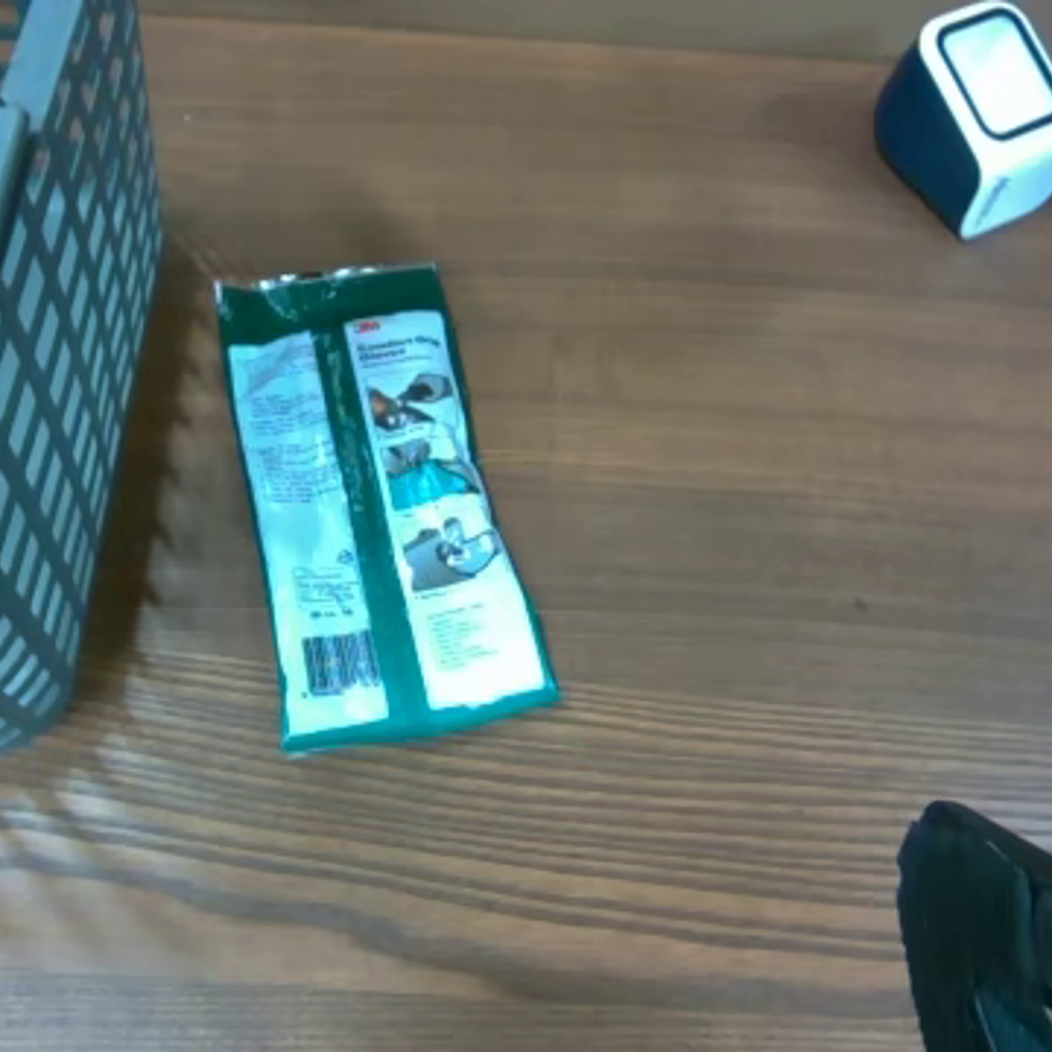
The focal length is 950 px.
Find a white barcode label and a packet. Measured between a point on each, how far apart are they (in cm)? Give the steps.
White barcode label: pixel (337, 656), depth ~ 47.2 cm
Packet: pixel (401, 615), depth ~ 48.4 cm
Gap in the image plane ~ 3.7 cm
Depth gap = 48.4 - 47.2 = 1.2 cm
Total distance = sqrt(gap in the image plane**2 + depth gap**2) = sqrt(3.7**2 + 1.2**2) = 3.9 cm
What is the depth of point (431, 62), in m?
0.69
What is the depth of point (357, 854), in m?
0.45
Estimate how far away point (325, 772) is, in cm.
46.3
